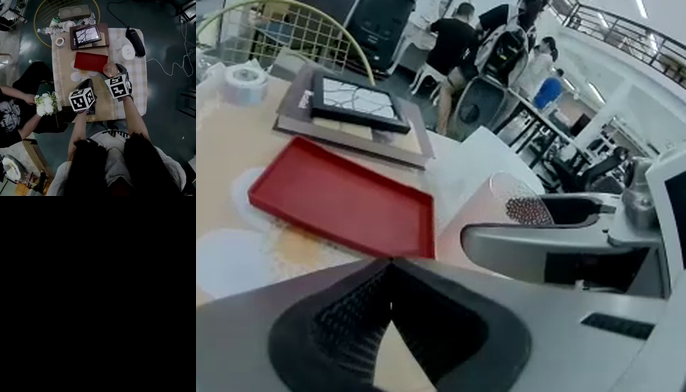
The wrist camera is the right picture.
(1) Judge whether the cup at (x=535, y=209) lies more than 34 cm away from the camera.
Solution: no
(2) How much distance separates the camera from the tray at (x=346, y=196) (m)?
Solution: 0.222 m
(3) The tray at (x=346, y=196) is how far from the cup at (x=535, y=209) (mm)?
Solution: 195 mm
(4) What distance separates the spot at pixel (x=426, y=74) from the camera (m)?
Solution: 2.318 m
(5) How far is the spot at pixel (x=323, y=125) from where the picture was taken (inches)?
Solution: 8.9 in
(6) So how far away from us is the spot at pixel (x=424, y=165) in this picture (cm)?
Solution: 34.0 cm
